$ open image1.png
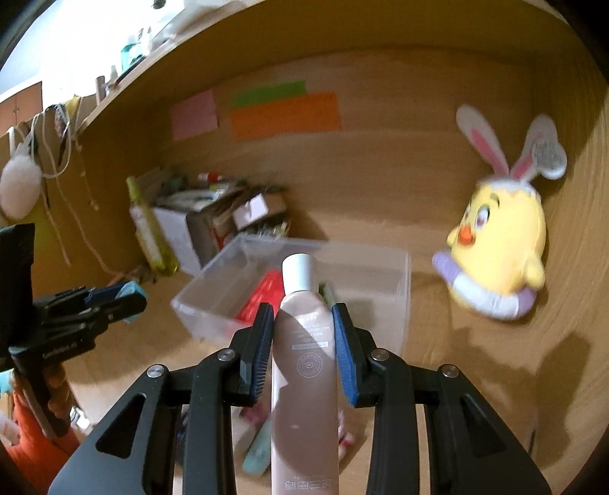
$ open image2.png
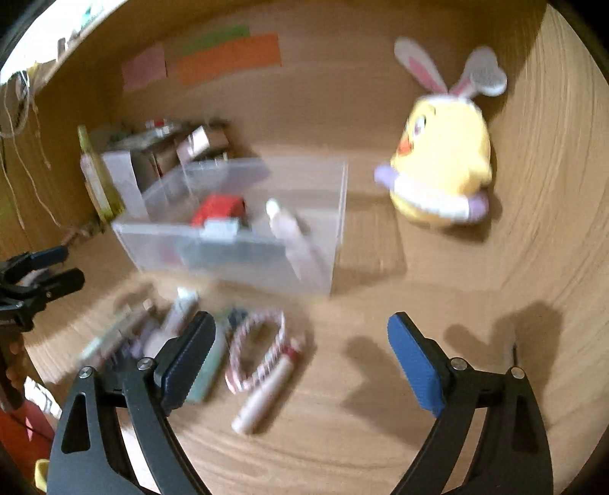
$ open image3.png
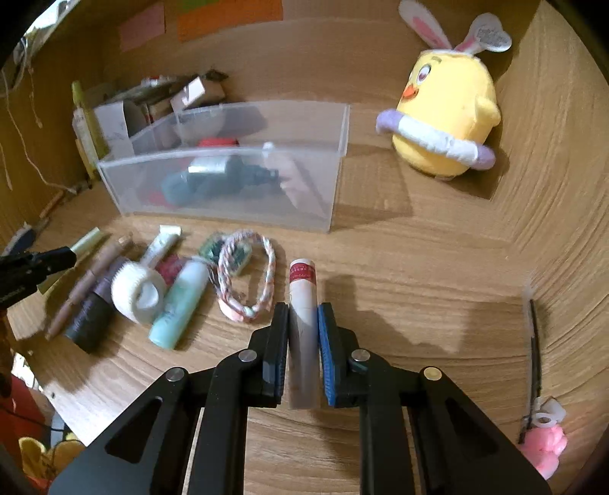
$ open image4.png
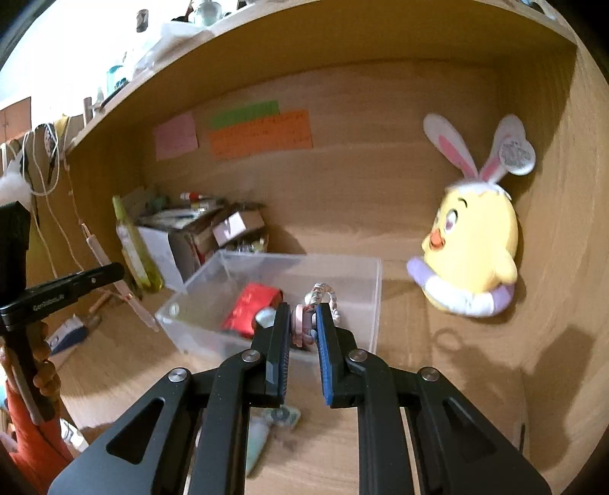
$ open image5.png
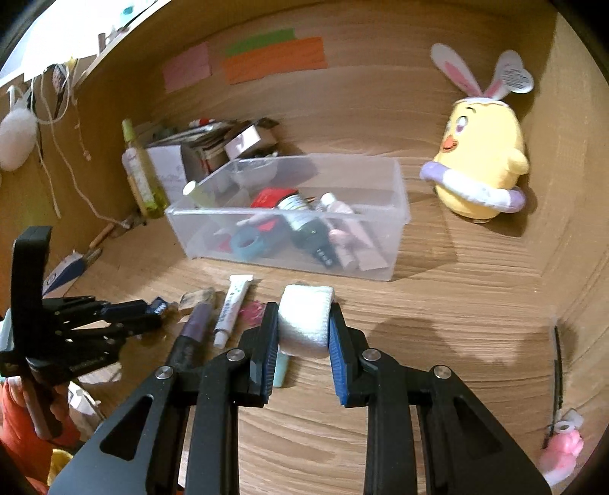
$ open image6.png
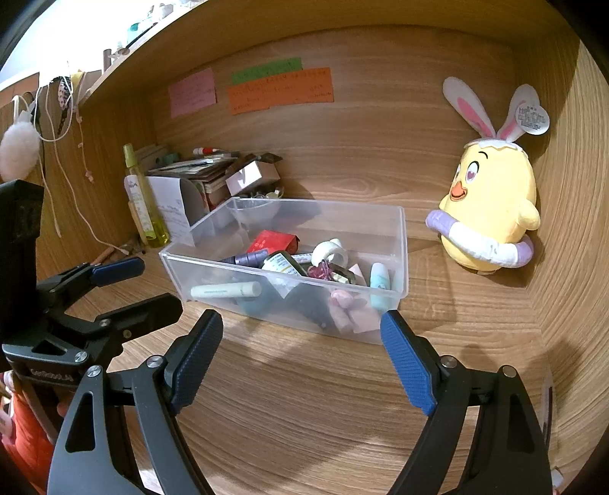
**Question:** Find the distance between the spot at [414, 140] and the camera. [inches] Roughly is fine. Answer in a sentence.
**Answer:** The depth of the spot at [414, 140] is 12 inches.

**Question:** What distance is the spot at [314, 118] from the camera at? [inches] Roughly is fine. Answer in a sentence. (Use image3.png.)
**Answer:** Relative to the camera, the spot at [314, 118] sits at a depth of 10 inches.

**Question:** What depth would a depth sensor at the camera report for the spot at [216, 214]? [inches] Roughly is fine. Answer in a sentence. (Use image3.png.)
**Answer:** Seen from the camera, the spot at [216, 214] lies at a depth of 8 inches.

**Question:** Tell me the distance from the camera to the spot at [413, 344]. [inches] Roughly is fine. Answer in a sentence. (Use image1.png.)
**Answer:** The distance from the camera to the spot at [413, 344] is 10 inches.

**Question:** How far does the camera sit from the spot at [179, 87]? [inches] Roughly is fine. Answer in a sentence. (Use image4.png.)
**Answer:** The spot at [179, 87] appears at a camera distance of 10 inches.

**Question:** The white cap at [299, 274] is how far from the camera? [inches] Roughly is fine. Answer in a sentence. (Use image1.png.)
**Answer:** From the lens, the white cap at [299, 274] is about 5 inches away.

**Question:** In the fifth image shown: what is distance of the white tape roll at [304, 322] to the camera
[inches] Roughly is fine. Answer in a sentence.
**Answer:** The white tape roll at [304, 322] lies at roughly 4 inches from the camera.

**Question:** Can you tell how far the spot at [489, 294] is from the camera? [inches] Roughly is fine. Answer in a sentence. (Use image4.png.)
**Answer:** Looking through the camera, the spot at [489, 294] is about 8 inches away.

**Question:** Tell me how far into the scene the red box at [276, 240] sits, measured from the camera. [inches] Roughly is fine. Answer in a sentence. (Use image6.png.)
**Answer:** Relative to the camera, the red box at [276, 240] sits at a depth of 13 inches.

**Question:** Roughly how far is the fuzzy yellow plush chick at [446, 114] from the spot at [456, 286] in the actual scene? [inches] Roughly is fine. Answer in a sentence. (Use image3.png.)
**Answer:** The straight-line distance between the fuzzy yellow plush chick at [446, 114] and the spot at [456, 286] is 7 inches.

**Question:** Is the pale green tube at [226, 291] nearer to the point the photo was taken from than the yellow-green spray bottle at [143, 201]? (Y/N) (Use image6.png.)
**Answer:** Y

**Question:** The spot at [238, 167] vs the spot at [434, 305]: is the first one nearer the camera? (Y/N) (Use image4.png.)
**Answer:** N

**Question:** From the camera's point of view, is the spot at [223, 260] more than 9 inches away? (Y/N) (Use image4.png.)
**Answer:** Y

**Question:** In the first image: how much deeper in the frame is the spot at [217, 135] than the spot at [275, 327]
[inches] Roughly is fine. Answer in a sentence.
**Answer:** The distance from the camera to the spot at [217, 135] exceeds that to the spot at [275, 327] by 12 inches.

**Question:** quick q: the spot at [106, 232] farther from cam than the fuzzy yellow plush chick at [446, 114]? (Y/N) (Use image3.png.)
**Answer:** Y

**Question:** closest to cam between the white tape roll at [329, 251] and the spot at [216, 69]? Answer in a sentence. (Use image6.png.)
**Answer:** Checking the white tape roll at [329, 251] against the spot at [216, 69], the one with less depth is the white tape roll at [329, 251].

